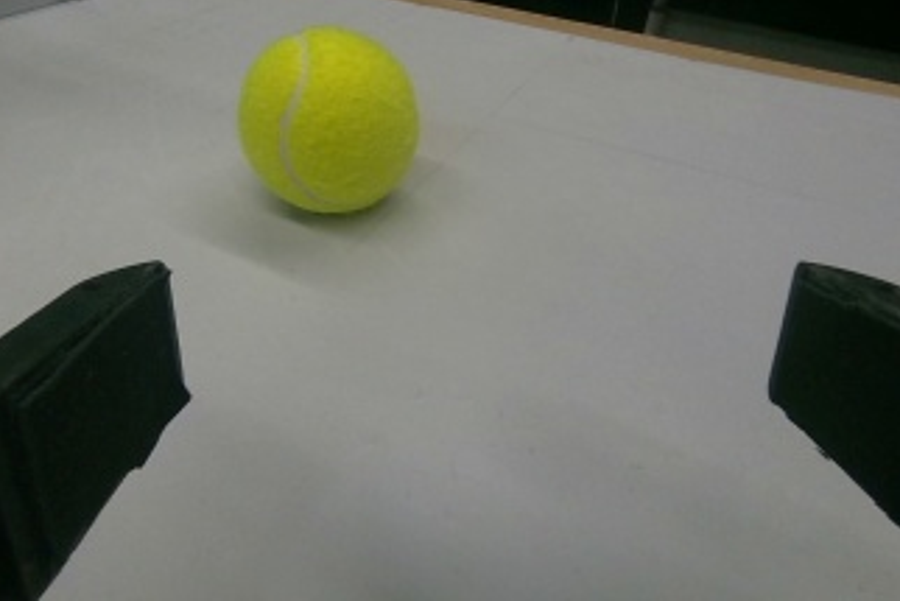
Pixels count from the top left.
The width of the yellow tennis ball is 6 cm.
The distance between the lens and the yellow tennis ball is 19 cm.
